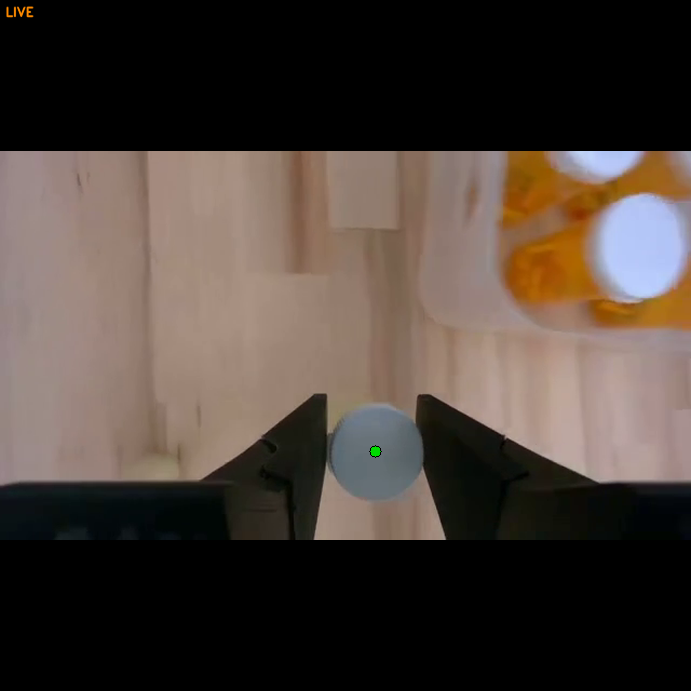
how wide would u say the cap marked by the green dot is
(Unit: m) 0.024 m
